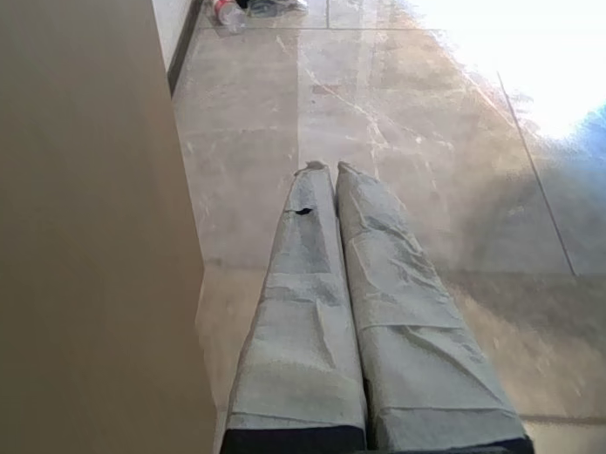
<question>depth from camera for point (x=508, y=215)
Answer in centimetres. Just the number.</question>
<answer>104.2</answer>
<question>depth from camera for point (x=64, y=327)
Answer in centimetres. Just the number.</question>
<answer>30.1</answer>
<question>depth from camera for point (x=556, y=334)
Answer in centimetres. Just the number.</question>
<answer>87.3</answer>
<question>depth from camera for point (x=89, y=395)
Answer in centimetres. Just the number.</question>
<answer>33.7</answer>
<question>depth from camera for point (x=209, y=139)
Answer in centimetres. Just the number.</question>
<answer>119.1</answer>
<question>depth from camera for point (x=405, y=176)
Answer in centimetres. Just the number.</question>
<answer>111.5</answer>
